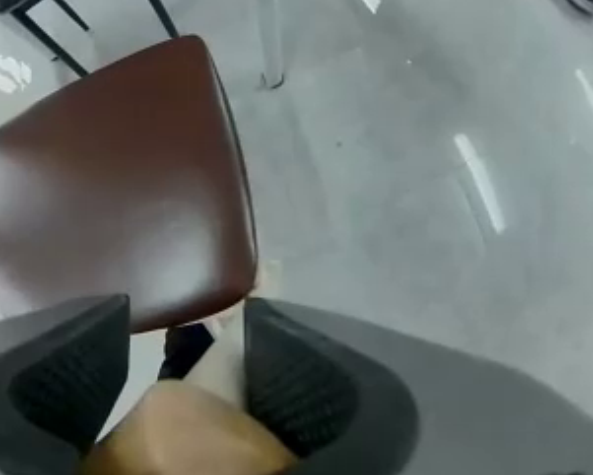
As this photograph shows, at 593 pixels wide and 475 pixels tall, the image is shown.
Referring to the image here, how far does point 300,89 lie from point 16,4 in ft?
2.427

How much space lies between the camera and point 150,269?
304 mm

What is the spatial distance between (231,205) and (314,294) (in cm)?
47.0

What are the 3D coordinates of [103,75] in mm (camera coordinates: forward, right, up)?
(297, -250, 212)

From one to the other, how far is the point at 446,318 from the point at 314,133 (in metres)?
0.550

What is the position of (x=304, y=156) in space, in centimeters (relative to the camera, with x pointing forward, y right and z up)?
(73.4, 2.5, 19.6)

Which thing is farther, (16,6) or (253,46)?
(253,46)

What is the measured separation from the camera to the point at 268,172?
731mm

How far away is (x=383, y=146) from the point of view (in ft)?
2.433

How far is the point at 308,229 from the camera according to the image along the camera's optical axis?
73.5cm

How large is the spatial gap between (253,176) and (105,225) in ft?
1.535

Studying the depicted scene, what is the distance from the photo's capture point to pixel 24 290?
292mm

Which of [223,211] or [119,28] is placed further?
[119,28]

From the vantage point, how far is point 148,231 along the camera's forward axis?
303 millimetres

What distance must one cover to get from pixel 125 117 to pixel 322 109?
0.549m

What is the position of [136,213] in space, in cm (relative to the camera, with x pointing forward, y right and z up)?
(30.2, -17.6, 2.1)

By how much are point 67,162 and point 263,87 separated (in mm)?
577

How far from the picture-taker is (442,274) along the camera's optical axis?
74.8 cm

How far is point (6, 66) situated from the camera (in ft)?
2.284

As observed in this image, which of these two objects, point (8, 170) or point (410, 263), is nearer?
point (8, 170)

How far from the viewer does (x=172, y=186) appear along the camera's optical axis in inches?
11.96
